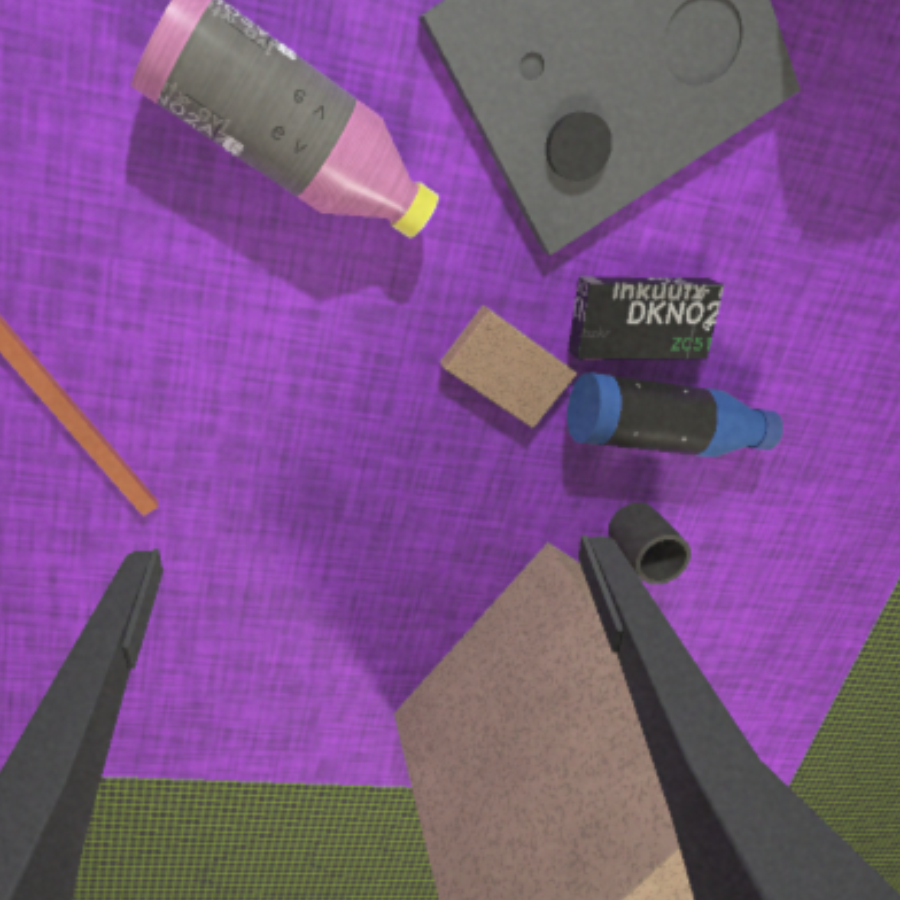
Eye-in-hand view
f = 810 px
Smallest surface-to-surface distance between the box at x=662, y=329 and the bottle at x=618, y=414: 0.010 m
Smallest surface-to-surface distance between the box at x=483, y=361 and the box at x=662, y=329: 0.009 m
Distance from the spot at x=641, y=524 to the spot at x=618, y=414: 0.109 m
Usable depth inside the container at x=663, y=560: 0.048 m
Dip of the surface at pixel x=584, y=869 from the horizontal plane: 90 deg
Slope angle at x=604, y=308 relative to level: 0 deg
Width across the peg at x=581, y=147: 0.040 m
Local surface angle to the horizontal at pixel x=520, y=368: 0 deg
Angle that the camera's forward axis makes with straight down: 29 deg
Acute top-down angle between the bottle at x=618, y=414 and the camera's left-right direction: 13 deg
